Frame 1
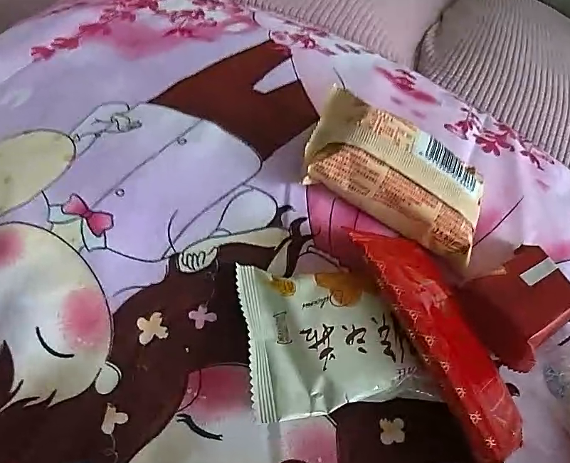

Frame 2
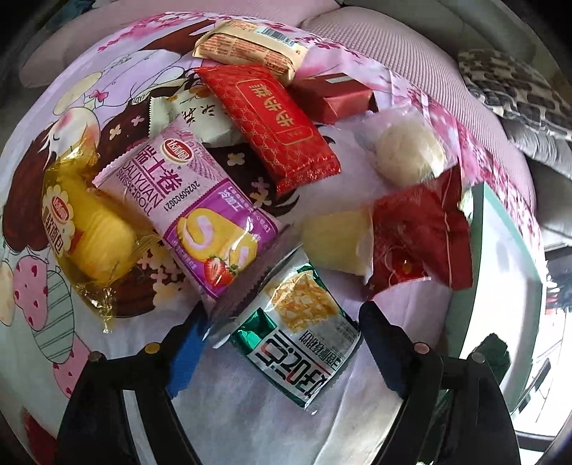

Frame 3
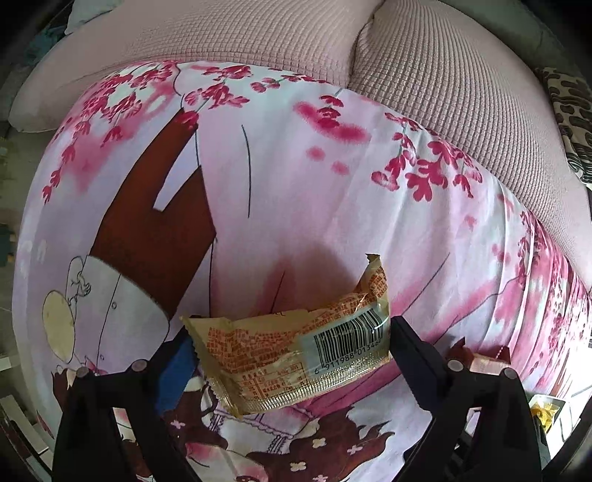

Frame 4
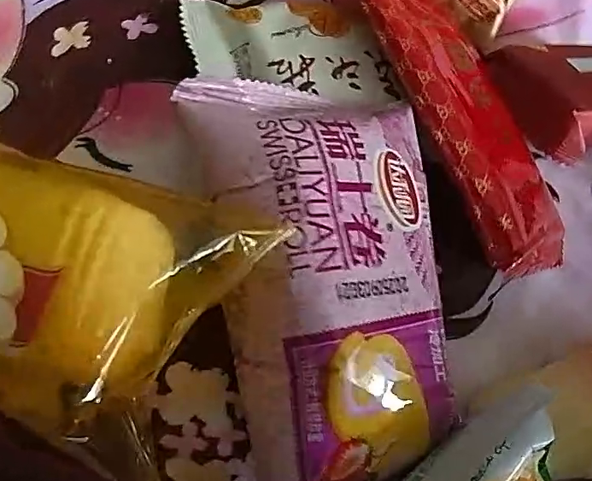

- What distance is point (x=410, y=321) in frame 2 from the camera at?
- 11.9 cm.
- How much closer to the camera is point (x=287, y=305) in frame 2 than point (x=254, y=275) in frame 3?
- 3.2 cm.
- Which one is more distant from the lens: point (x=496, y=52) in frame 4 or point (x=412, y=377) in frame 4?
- Point (x=496, y=52) in frame 4.
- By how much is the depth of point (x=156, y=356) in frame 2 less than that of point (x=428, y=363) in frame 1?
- 9.3 cm.
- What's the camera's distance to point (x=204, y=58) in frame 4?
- 14.4 cm.
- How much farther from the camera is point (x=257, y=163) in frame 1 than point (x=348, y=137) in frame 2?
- 8.5 cm.
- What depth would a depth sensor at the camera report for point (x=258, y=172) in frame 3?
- 12.1 cm.
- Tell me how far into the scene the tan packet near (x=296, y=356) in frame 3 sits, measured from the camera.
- 8.6 cm.
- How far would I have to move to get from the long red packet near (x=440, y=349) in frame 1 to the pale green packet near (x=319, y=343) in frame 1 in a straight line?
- 4.8 cm.
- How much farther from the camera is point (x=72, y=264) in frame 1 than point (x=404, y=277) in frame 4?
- 6.4 cm.
